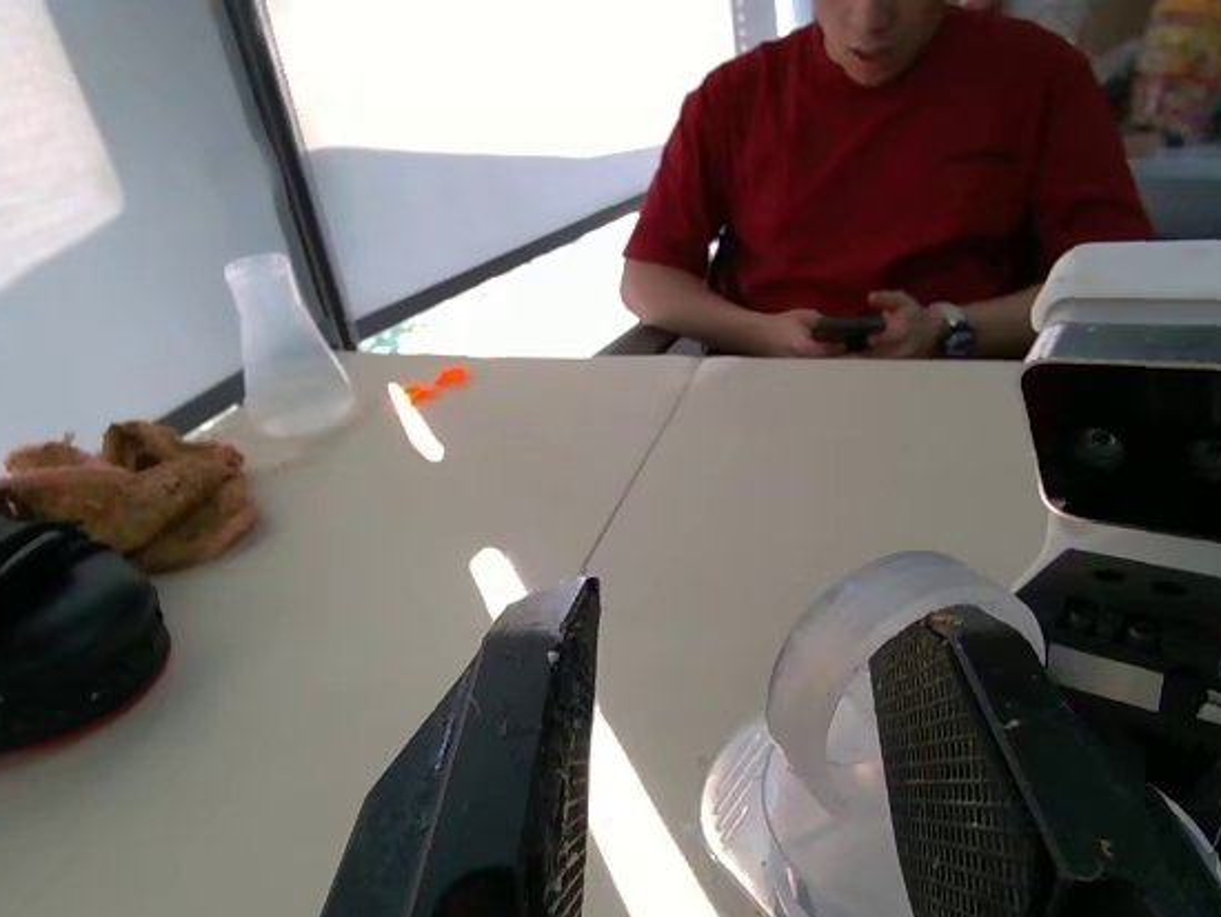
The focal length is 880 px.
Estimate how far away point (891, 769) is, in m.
0.099
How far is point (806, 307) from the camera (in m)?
1.073
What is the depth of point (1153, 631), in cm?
15.4
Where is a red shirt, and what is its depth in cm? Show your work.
Position in the image: (891, 156)
Edges: (646, 195), (1117, 135)
Apparent size = √((1117 - 646)² + (195 - 135)²) = 475 px
Actual size ≈ 54.4 cm
Depth = focal length · actual size / apparent size = 880 · 54.4 / 475 = 100.8 cm
